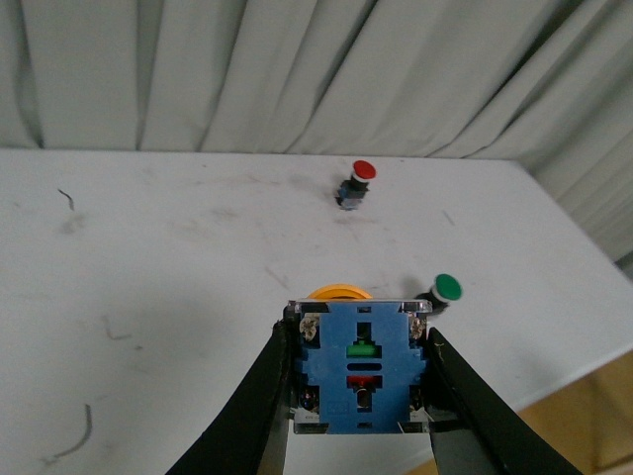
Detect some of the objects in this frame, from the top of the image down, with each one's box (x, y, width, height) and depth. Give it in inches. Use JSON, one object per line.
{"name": "grey curtain", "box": [0, 0, 633, 260], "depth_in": 28.3}
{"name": "green push button", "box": [435, 274, 27, 27], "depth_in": 19.1}

